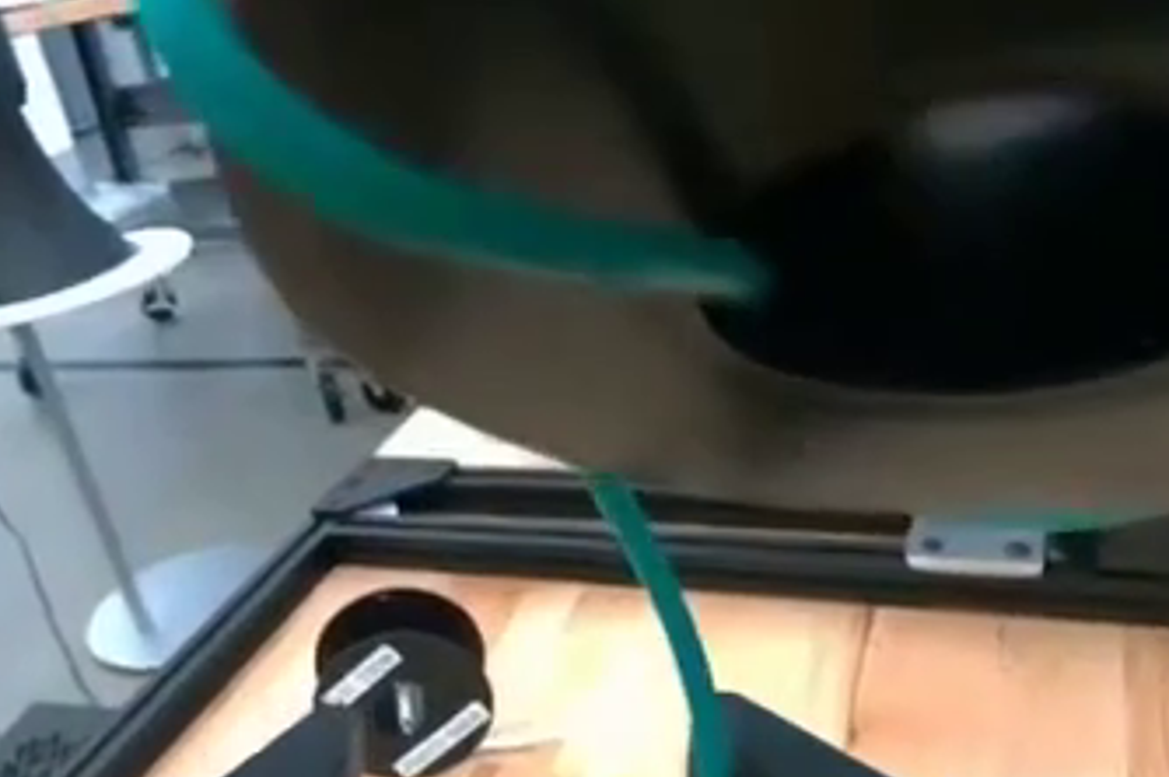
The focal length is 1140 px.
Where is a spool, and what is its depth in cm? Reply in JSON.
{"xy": [400, 659], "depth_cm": 41.6}
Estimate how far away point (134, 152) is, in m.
3.482
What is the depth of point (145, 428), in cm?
283.5
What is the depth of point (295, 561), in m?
0.573
